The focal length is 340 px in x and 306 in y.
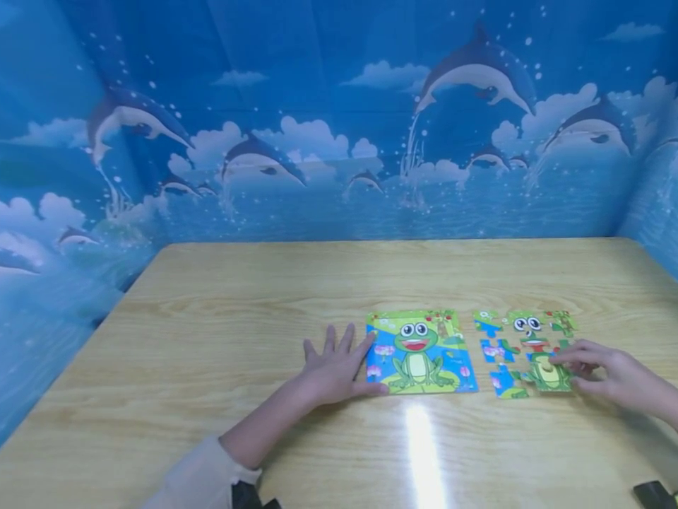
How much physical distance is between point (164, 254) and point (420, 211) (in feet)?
1.747

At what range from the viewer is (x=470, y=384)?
1.428ft

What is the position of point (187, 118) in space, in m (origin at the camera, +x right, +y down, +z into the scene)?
(-0.257, -0.257, 0.603)

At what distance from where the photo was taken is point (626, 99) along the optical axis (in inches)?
19.72

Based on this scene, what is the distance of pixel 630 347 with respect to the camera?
1.475 feet

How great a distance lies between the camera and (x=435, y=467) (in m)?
0.369

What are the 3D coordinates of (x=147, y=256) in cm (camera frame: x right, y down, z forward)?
(-37.9, 0.4, 71.3)

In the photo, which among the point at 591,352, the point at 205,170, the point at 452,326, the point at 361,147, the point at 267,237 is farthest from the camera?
the point at 267,237

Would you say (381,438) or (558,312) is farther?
(558,312)

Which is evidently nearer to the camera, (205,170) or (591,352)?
(591,352)

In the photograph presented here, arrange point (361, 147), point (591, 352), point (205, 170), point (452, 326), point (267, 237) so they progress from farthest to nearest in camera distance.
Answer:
1. point (267, 237)
2. point (205, 170)
3. point (361, 147)
4. point (452, 326)
5. point (591, 352)

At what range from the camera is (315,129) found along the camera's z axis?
0.576 meters

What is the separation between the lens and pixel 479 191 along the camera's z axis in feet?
2.033

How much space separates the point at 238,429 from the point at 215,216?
1.559 ft

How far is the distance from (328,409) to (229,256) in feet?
1.348

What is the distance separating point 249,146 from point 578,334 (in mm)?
647

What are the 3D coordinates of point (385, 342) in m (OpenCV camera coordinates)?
(0.071, 0.148, 0.508)

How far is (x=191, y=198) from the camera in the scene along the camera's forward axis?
2.282 ft

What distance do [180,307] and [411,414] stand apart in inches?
16.78

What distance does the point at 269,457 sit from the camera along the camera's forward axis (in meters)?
0.397

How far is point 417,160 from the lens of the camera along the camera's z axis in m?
0.582

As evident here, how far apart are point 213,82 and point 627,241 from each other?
861 mm

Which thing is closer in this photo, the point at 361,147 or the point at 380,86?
the point at 380,86
